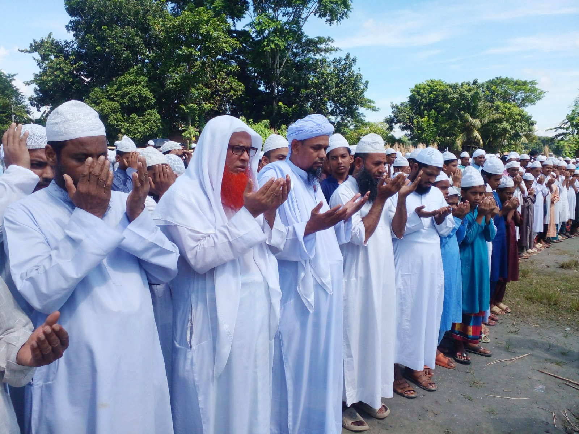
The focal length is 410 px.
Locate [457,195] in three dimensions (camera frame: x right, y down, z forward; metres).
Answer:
(2.09, -0.26, 5.07)

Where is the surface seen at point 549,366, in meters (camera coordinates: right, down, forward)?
(2.93, 1.69, 4.59)

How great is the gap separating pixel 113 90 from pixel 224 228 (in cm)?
2230

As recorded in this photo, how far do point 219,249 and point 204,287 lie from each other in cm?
26

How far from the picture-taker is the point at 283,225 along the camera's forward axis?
8.69 ft

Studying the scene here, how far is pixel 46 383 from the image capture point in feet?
5.39

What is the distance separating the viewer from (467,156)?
1187cm

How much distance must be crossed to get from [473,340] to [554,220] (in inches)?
331

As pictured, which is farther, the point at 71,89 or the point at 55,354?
the point at 71,89

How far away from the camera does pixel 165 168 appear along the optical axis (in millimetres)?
3506

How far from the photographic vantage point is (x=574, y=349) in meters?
5.05

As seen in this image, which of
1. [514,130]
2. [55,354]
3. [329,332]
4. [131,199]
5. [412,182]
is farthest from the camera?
[514,130]

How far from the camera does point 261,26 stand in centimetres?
2325

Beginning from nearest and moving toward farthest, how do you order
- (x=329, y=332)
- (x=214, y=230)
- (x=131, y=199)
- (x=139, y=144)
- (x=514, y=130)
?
(x=131, y=199) → (x=214, y=230) → (x=329, y=332) → (x=139, y=144) → (x=514, y=130)

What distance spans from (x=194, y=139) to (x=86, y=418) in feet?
66.9

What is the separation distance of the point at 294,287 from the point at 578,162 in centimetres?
1803

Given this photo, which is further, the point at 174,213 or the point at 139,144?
the point at 139,144

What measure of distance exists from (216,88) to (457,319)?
2100 cm

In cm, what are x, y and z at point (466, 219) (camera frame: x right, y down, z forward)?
(202, 3, 466)

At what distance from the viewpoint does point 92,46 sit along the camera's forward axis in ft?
78.2

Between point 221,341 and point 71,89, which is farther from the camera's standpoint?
point 71,89

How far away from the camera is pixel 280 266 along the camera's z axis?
2906 mm

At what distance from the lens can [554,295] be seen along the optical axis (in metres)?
6.66
